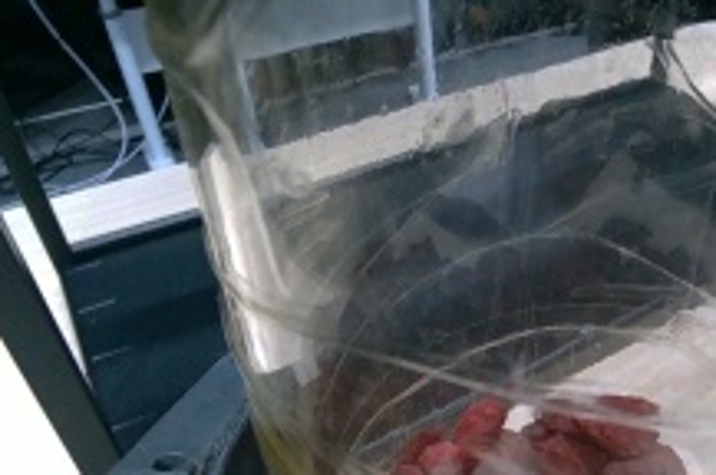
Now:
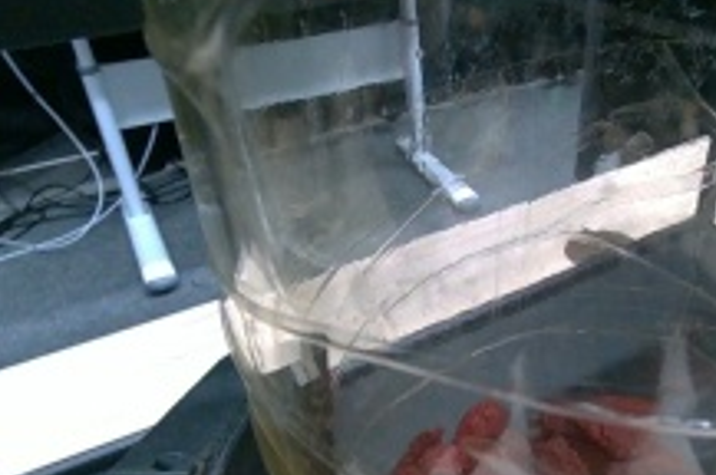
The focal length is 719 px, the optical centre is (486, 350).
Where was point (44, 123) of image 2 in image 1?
[69, 69]
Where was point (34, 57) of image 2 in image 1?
[58, 1]
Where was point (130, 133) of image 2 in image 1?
[152, 78]
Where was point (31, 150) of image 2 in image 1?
[56, 97]
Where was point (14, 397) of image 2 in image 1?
[78, 210]
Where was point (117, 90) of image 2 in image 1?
[138, 35]
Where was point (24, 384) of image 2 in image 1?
[85, 202]
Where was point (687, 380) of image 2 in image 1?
moved
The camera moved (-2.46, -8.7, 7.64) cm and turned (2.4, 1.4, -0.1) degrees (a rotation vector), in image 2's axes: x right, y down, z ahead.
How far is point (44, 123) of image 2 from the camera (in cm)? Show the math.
Same point in image 1: (69, 69)
Lens distortion: small
Without the rotation = (69, 69) rotated by (-2.4, -1.4, 0.1) degrees = (52, 99)
Shift in y = 99 - 123 = -24 px
Pixels from centre = 99 - 350 = -251 px
Depth = (focal length * move down - pixels from centre * move ahead) / shift = (719 * (-8.7) - (-251) * 7.64) / (-24) = (-6255.3 - (-1917.64)) / (-24) = -4337.66 / (-24) = 180.7 cm
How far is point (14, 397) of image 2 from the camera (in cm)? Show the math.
Same point in image 1: (78, 210)
Lens distortion: small
Without the rotation = (78, 210) rotated by (-2.4, -1.4, 0.1) degrees = (58, 239)
Shift in y = 239 - 397 = -158 px
Pixels from centre = 239 - 350 = -111 px
Depth = (focal length * move down - pixels from centre * move ahead) / shift = (719 * (-8.7) - (-111) * 7.64) / (-158) = (-6255.3 - (-848.04)) / (-158) = -5407.26 / (-158) = 34.2 cm
